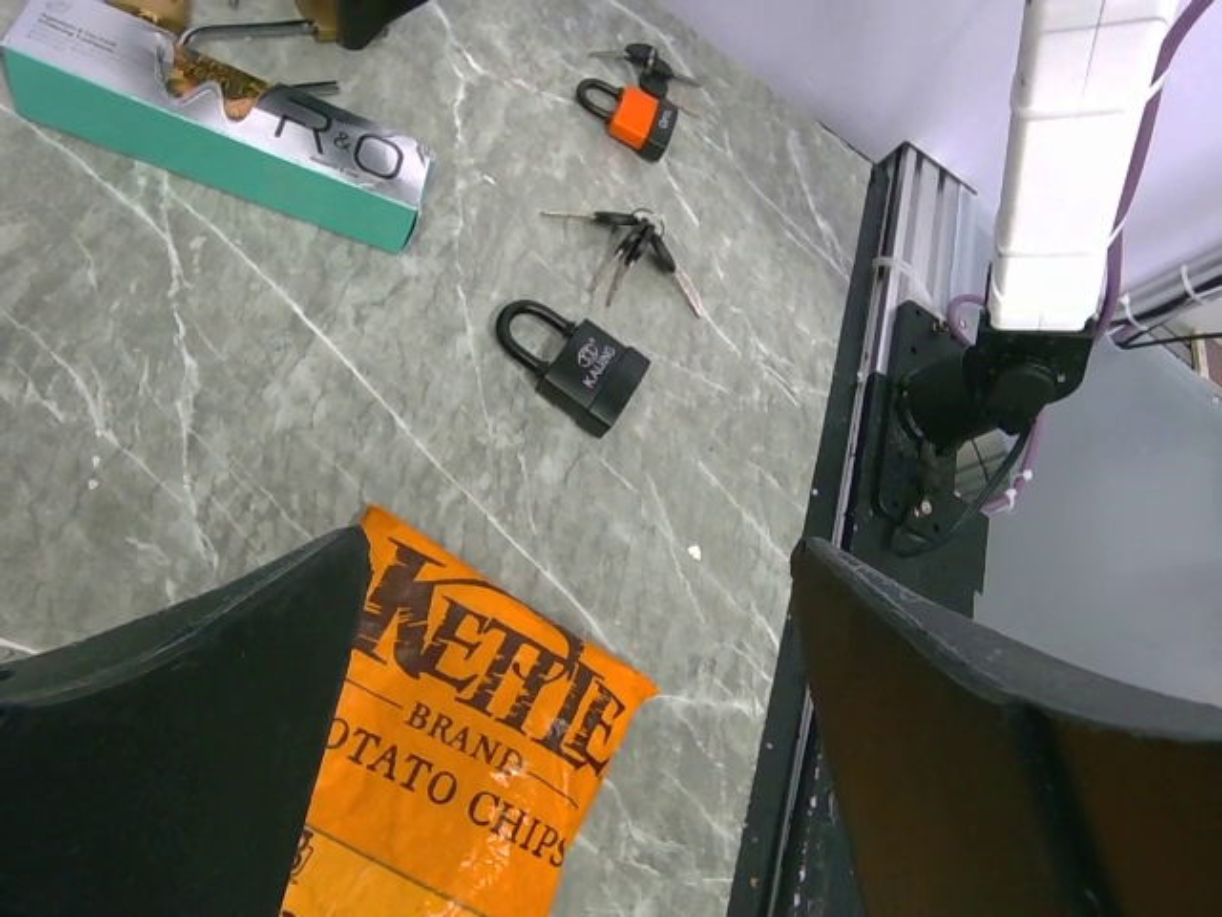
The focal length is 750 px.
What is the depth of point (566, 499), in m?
0.42
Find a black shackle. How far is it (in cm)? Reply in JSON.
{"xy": [524, 306], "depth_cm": 43.9}
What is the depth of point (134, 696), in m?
0.08
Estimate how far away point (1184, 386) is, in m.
0.80
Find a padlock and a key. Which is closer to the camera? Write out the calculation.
Padlock: pixel (592, 381), depth ≈ 42.1 cm
Key: pixel (663, 258), depth ≈ 49.6 cm
Comparison: 42.1 < 49.6
Closer: padlock
